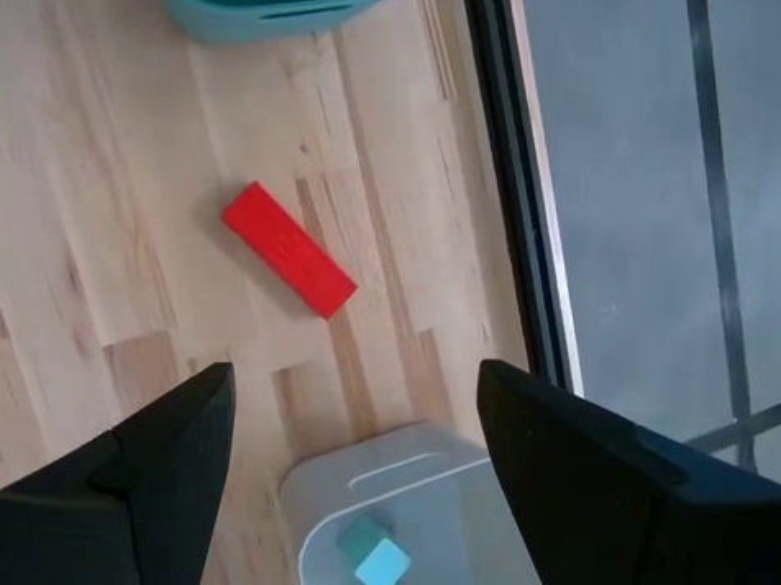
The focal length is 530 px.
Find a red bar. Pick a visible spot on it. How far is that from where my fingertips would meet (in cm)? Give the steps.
Where the fingertips would meet: pixel (364, 381), depth: about 10.9 cm
Red bar: pixel (289, 249), depth: about 31.7 cm
Forward = object depth - fingertip depth = 31.7 - 10.9 = 20.8 cm
Right of the fingertips: about -2.4 cm
Down from the fingertips: about -4.3 cm
Distance = sqrt(forward^2 + right^2 + down^2) = sqrt(20.8^2 + (-2.4)^2 + (-4.3)^2) = 21.4 cm
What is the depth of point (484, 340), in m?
0.38
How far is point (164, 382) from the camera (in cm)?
31.8
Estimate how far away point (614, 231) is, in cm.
146.9
